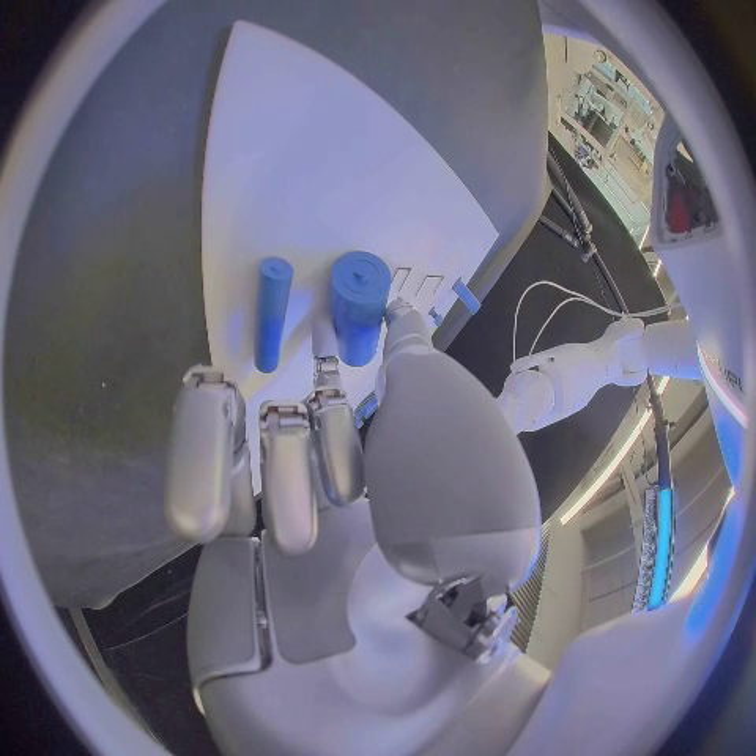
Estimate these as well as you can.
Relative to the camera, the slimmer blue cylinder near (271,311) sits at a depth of 8.2cm.
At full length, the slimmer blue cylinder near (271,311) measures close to 4.9cm.
